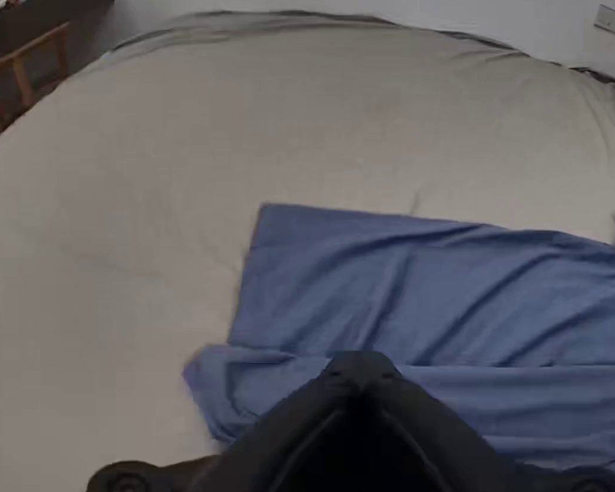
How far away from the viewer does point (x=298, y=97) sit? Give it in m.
~0.545 metres
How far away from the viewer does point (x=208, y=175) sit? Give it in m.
~0.404 metres
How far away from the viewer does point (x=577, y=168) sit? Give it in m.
~0.442 metres
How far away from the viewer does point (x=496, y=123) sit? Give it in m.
~0.522 metres
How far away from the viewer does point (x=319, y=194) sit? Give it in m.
~0.384 metres
